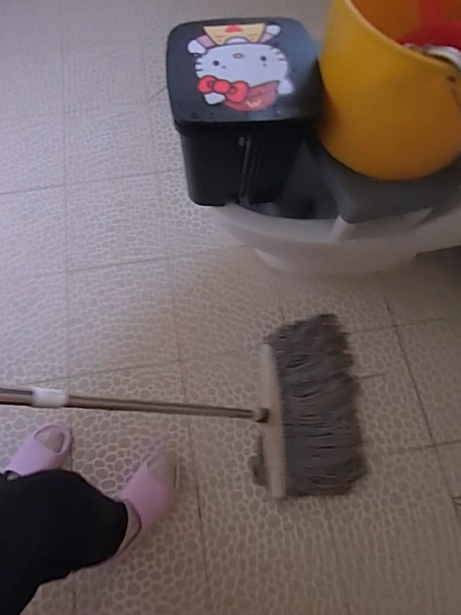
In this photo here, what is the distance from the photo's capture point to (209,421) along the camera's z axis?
1.221 m

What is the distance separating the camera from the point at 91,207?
1338 mm

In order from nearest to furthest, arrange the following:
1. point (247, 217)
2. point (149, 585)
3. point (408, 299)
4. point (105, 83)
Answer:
point (247, 217) < point (149, 585) < point (408, 299) < point (105, 83)

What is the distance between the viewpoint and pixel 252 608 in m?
1.125

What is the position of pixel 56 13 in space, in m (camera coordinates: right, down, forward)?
(-0.751, -1.268, 1.602)

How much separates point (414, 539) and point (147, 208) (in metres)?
1.119

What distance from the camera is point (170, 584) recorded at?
3.729 ft

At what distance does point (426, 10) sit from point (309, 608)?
4.075 ft

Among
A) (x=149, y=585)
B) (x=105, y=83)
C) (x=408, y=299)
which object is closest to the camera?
(x=149, y=585)

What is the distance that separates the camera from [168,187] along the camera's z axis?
4.487 ft

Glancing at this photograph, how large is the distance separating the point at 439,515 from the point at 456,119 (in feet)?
3.289

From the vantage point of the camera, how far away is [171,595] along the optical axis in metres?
1.134

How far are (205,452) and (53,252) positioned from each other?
0.723 meters

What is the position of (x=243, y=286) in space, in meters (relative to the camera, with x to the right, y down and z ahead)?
(0.030, -0.082, 1.296)

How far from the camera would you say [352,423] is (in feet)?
3.936

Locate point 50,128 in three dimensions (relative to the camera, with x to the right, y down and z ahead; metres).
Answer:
(-0.646, -0.646, 1.404)

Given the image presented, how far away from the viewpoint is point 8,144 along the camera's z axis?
138.1 centimetres

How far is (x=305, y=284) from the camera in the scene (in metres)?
1.303

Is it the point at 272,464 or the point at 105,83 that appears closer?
the point at 272,464

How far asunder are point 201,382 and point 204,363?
5.2 cm

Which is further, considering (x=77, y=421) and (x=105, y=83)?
(x=105, y=83)

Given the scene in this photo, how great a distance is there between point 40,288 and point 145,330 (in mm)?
348
